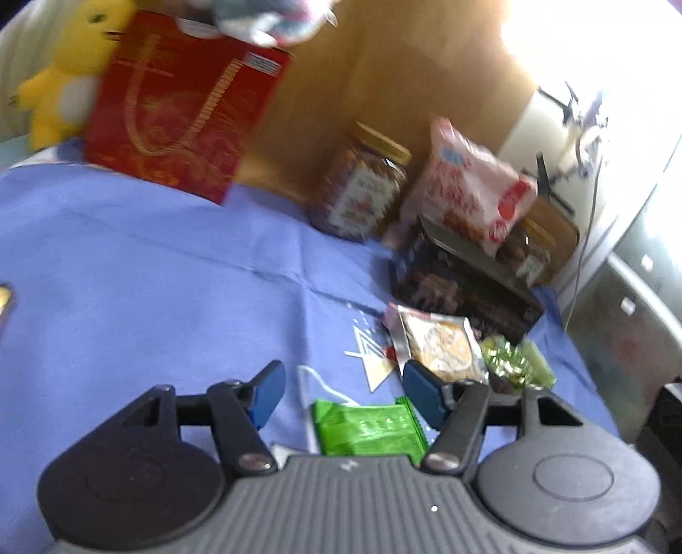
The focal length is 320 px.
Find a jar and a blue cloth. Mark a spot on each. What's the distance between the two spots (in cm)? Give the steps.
Jar: at (362, 192), depth ≈ 41.5 cm
Blue cloth: at (149, 277), depth ≈ 20.7 cm
Difference across the image ≈ 21.0 cm
Depth difference = 41.5 - 20.7 = 20.8 cm
Total distance = √(difference across the image² + depth difference²) = √(21.0² + 20.8²) = 29.6 cm
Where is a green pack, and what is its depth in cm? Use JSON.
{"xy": [369, 428], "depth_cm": 18.0}
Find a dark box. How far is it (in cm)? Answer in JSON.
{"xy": [469, 290], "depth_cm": 37.0}
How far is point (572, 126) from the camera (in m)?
0.479
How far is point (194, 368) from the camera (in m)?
0.176
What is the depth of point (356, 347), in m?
0.272
